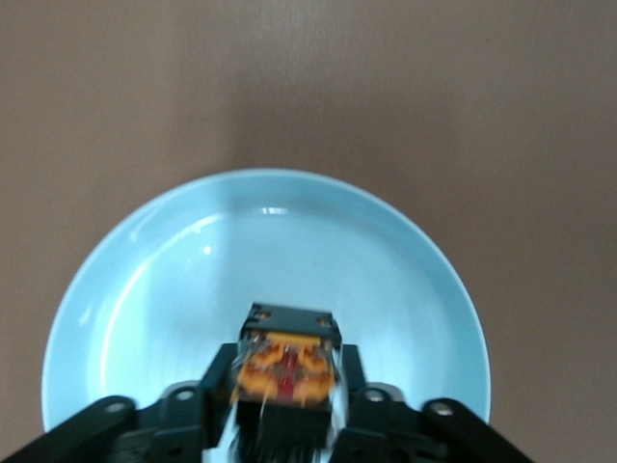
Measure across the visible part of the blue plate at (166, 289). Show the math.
True span ≈ 17.0 cm
Edges: (62, 301), (466, 292)
Span in pixels = √((466 − 62)² + (301 − 292)²) = 404 px
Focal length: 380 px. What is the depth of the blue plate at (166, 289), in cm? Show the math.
Distance from the camera = focal length × true span ÷ span in pixels = 380 × 17.0 ÷ 404 = 16.0 cm
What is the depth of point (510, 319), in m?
0.181
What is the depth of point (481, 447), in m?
0.093
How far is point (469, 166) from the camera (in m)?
0.178
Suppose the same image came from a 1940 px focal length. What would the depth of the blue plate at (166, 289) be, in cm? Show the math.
Distance from the camera = focal length × true span ÷ span in pixels = 1940 × 17.0 ÷ 404 = 81.6 cm
